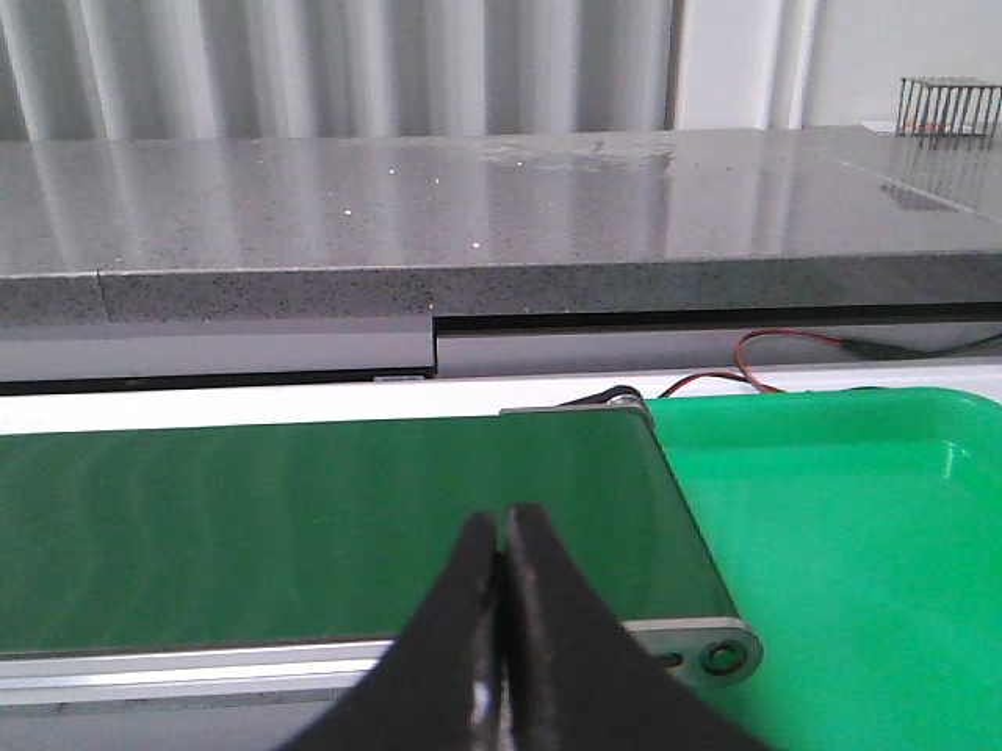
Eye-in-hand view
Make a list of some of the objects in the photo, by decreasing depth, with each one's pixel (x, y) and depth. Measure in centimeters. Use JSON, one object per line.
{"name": "black wire rack", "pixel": [952, 108], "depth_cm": 101.9}
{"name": "green tray", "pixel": [858, 534], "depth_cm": 40.8}
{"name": "dark green board", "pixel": [144, 540], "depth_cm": 31.3}

